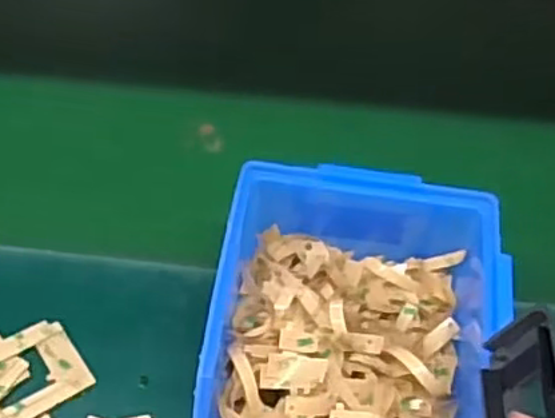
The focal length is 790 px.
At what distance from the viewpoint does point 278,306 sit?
0.361 meters

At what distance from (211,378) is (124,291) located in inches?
4.07

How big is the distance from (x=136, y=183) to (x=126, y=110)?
5.5cm

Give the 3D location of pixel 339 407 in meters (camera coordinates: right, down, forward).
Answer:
(0.026, 0.083, 0.327)

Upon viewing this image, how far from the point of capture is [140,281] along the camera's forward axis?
40.4 cm

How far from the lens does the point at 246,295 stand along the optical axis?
1.216 feet

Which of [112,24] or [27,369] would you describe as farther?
[112,24]

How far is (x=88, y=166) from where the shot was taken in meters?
0.470

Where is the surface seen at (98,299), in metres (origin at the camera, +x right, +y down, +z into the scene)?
(-0.092, 0.046, 0.397)

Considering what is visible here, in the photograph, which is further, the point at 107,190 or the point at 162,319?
the point at 107,190

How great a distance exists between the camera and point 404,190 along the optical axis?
1.246 feet

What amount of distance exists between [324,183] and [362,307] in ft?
0.208

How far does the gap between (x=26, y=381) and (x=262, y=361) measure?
0.395 ft

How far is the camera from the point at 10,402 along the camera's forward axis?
0.360 m

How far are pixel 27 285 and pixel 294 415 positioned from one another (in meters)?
0.159

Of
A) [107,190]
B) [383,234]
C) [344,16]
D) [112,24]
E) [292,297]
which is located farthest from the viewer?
[112,24]

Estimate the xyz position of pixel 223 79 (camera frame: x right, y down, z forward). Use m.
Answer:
(-0.083, -0.198, 1.208)

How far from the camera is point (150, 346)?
38.5 cm

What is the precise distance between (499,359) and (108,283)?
0.201 m

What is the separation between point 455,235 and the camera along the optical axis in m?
0.390

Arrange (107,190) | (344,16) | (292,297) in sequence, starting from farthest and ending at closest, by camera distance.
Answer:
(344,16) > (107,190) > (292,297)

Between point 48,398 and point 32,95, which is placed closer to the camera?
point 48,398

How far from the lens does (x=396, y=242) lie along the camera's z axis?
0.405 meters
